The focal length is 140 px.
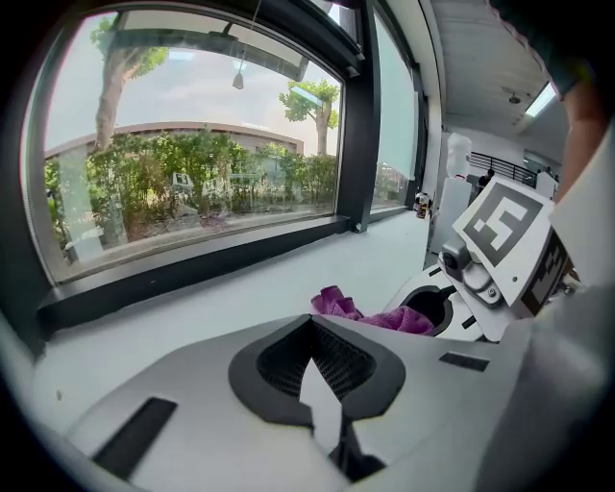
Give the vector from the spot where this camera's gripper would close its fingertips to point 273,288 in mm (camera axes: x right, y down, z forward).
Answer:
(-69, 24, 132)

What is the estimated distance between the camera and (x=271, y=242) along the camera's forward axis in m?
0.320

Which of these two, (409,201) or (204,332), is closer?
(204,332)

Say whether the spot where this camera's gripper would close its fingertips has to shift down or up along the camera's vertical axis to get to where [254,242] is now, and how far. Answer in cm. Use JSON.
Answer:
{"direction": "up", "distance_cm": 5.6}

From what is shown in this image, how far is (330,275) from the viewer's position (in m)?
0.292

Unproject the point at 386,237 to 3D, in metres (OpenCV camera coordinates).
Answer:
(0.306, -0.025, 0.530)

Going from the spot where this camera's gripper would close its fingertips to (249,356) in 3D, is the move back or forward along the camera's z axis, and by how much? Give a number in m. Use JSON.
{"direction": "back", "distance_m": 0.059}

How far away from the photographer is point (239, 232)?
1.070 feet

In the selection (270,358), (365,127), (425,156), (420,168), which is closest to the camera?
(270,358)

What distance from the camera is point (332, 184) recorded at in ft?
1.779

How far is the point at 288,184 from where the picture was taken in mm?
409

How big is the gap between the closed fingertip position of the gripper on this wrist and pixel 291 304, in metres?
0.118

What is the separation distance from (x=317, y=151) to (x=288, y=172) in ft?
0.471

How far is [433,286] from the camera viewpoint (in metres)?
0.119

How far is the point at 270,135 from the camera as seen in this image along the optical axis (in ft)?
1.040

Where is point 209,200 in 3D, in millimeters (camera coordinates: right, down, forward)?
(-217, -95, 274)

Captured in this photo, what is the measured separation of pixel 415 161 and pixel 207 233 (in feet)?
7.103

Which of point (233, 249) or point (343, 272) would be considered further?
point (343, 272)

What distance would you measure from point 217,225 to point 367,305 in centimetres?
34.8

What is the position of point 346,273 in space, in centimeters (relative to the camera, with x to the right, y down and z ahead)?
(8.1, 6.3, 30.2)

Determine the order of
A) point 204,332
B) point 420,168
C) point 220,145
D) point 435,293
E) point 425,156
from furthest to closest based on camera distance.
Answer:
point 425,156 → point 420,168 → point 220,145 → point 204,332 → point 435,293

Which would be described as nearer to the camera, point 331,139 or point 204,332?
point 204,332

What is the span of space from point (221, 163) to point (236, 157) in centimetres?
3.9

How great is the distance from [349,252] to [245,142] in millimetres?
383

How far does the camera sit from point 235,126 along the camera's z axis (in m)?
0.253

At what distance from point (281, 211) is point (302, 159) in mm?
178

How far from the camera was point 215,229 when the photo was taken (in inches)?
11.80
